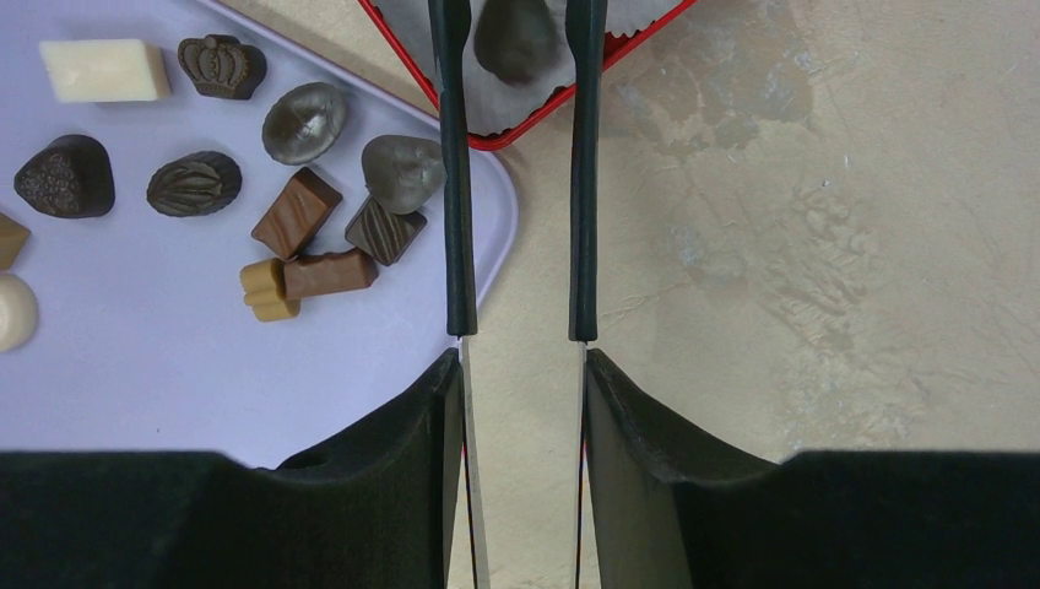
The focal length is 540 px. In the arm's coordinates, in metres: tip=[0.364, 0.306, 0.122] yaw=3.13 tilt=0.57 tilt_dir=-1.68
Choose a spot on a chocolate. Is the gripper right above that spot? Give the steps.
Chocolate: pixel (63, 183)
Spot straight below the gripper: (512, 260)
Error right in the image ≈ -0.177 m
Error up in the image ≈ 0.041 m
Image right, in the arm's axes = (cos(yaw), sin(yaw)) = (cos(3.13), sin(3.13)) = (-1.000, 0.012)
Image up, in the arm's axes = (-sin(yaw), cos(yaw)) = (-0.012, -1.000)
Move = error right * image right + error up * image up = -0.177 * (-1.000, 0.012) + 0.041 * (-0.012, -1.000) = (0.177, -0.043) m
Goal = tip + move = (0.364, 0.306) + (0.177, -0.043) = (0.541, 0.263) m
Distance to move = sqrt(0.177^2 + (-0.043)^2) = 0.182 m
Lined up (within 0.02 m)? 0.182 >= 0.02, so no
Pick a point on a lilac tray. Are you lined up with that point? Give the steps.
Lilac tray: pixel (150, 368)
Spot straight below the gripper: (512, 260)
Error right in the image ≈ -0.175 m
Error up in the image ≈ -0.049 m
Image right, in the arm's axes = (cos(yaw), sin(yaw)) = (cos(3.13), sin(3.13)) = (-1.000, 0.012)
Image up, in the arm's axes = (-sin(yaw), cos(yaw)) = (-0.012, -1.000)
Move = error right * image right + error up * image up = -0.175 * (-1.000, 0.012) + (-0.049) * (-0.012, -1.000) = (0.176, 0.047) m
Goal = tip + move = (0.364, 0.306) + (0.176, 0.047) = (0.540, 0.353) m
Distance to move = sqrt(0.176^2 + 0.047^2) = 0.182 m
Lined up (within 0.02 m)? 0.182 >= 0.02, so no
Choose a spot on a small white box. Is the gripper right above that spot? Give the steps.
Small white box: pixel (98, 70)
Spot straight below the gripper: (512, 260)
Error right in the image ≈ -0.152 m
Error up in the image ≈ 0.081 m
Image right, in the arm's axes = (cos(yaw), sin(yaw)) = (cos(3.13), sin(3.13)) = (-1.000, 0.012)
Image up, in the arm's axes = (-sin(yaw), cos(yaw)) = (-0.012, -1.000)
Move = error right * image right + error up * image up = -0.152 * (-1.000, 0.012) + 0.081 * (-0.012, -1.000) = (0.151, -0.083) m
Goal = tip + move = (0.364, 0.306) + (0.151, -0.083) = (0.515, 0.223) m
Distance to move = sqrt(0.151^2 + (-0.083)^2) = 0.172 m
Lined up (within 0.02 m)? 0.172 >= 0.02, so no
